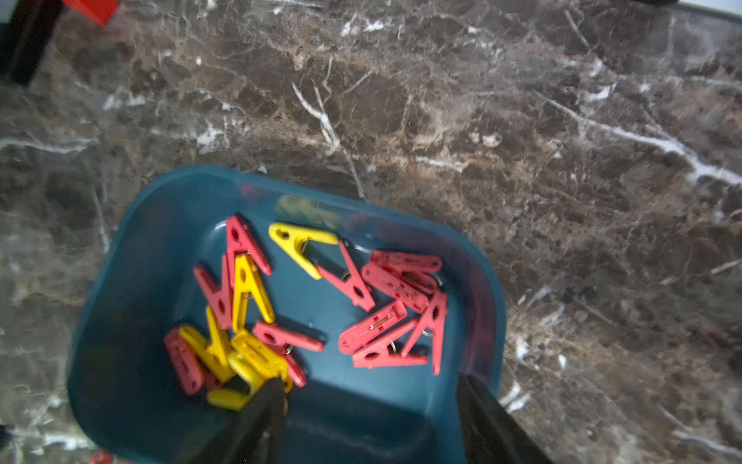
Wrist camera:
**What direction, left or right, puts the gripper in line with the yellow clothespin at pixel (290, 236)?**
left

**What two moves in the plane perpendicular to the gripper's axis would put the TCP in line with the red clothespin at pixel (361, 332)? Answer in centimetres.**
left: 0.5cm, then down: 6.3cm

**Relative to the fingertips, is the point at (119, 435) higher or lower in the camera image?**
lower

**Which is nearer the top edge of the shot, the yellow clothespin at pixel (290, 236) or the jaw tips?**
the yellow clothespin at pixel (290, 236)

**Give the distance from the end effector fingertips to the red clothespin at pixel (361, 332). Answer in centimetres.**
10.7cm

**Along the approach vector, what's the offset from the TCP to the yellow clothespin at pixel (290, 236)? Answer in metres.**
0.132m

